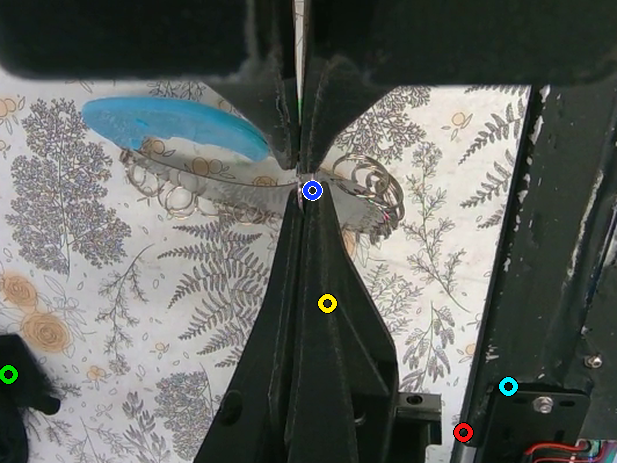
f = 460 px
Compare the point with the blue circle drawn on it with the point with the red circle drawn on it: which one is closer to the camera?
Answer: The point with the blue circle drawn on it.
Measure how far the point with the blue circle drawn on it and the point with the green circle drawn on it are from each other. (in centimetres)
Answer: ~33.4 centimetres.
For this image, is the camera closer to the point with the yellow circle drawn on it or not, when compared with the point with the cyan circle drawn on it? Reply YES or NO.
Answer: YES.
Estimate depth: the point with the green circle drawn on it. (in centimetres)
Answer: ~35.5 centimetres.
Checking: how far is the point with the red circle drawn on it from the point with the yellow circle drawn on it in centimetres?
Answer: ~29.9 centimetres.
